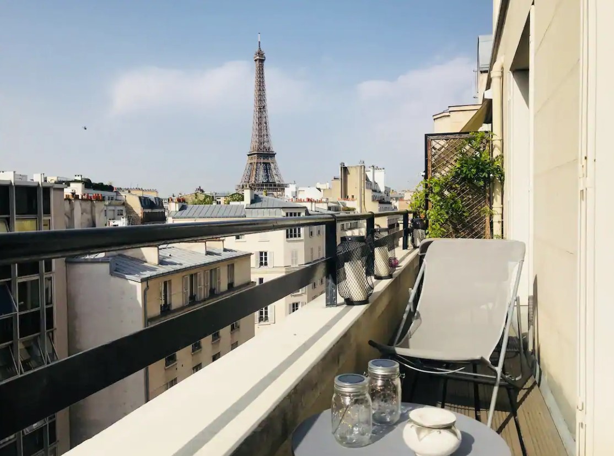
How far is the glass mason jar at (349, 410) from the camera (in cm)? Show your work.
Edge pixels: (351, 373), (351, 447)
True span ≈ 18.8 cm
Span in the image = 447 - 373 = 74 px
Focal length ≈ 480 px
Distance from the camera = focal length · true span / span in the image = 480 · 18.8 / 74 = 121.9 cm
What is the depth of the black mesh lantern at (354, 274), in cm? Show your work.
Edge pixels: (352, 236), (356, 305)
True span ≈ 35.5 cm
Span in the image = √((356 - 352)² + (305 - 236)²) = 69 px
Distance from the camera = focal length · true span / span in the image = 480 · 35.5 / 69 = 247.0 cm
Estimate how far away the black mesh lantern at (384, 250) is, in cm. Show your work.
Edge pixels: (384, 228), (384, 279)
True span ≈ 34.7 cm
Span in the image = 279 - 228 = 51 px
Distance from the camera = focal length · true span / span in the image = 480 · 34.7 / 51 = 326.6 cm
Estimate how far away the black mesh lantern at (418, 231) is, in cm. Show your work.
Edge pixels: (417, 217), (417, 247)
True span ≈ 36.2 cm
Span in the image = 247 - 217 = 30 px
Distance from the camera = focal length · true span / span in the image = 480 · 36.2 / 30 = 579.2 cm
